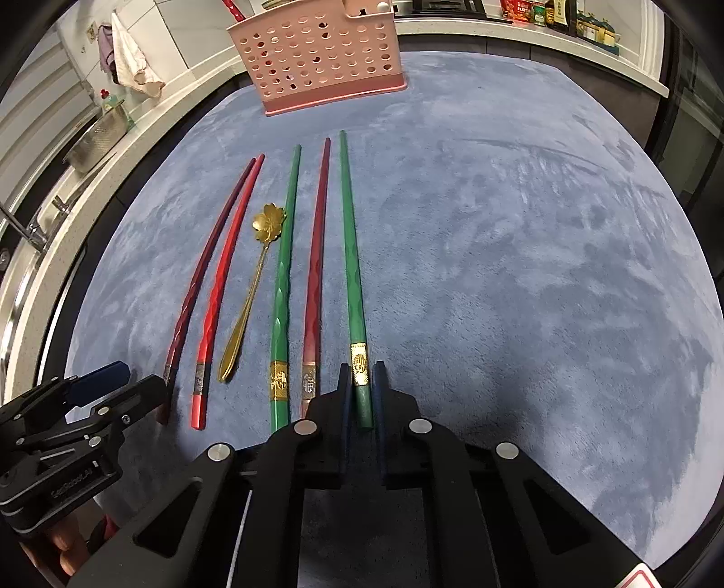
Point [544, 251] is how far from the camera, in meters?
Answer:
0.133 meters
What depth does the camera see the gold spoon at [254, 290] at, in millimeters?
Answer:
162 millimeters
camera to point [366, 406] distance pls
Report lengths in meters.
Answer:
0.118 meters
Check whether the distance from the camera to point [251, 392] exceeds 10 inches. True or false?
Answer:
false
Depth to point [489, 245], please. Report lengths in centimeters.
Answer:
14.2 centimeters
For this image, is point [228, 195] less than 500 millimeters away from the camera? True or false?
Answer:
true
